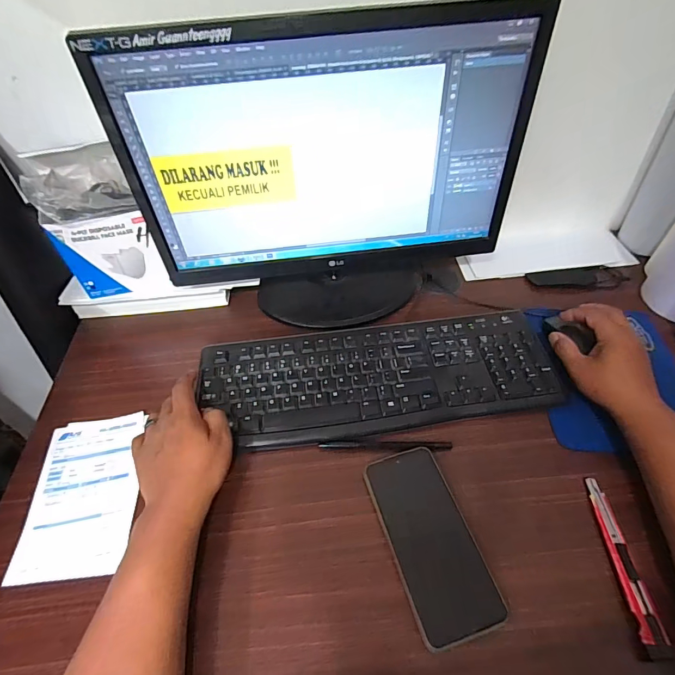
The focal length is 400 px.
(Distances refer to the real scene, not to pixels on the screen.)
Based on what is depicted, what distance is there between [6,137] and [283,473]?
1.724ft

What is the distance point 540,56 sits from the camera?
388mm

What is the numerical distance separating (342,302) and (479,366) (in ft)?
0.698

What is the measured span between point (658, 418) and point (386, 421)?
272mm

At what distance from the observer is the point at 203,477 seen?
0.370 metres

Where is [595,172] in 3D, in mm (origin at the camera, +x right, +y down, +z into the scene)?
(393, -251, 604)

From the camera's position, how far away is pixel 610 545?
0.372 meters

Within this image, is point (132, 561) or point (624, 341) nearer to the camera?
point (132, 561)

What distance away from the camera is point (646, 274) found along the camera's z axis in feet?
2.016

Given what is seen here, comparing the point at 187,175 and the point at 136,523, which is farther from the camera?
the point at 187,175

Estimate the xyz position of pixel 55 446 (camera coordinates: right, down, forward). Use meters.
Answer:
(-0.331, 0.128, 0.466)

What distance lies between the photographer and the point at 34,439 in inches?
18.61

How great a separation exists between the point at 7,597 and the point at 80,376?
0.846ft

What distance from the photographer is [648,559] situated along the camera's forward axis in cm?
37.6

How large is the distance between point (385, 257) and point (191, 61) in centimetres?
36.1

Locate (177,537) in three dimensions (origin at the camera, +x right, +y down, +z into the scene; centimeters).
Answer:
(-13.6, 17.0, 33.8)

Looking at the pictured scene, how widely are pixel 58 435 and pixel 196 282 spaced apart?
0.250 m

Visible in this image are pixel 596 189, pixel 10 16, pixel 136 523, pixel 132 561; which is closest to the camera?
pixel 132 561

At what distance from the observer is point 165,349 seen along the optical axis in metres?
0.576

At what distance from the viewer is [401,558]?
37.0cm

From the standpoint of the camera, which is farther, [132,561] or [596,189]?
[596,189]

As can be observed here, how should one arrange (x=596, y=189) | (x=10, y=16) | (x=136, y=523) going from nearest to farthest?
(x=136, y=523) < (x=10, y=16) < (x=596, y=189)

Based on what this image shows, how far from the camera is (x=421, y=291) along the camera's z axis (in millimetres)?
601
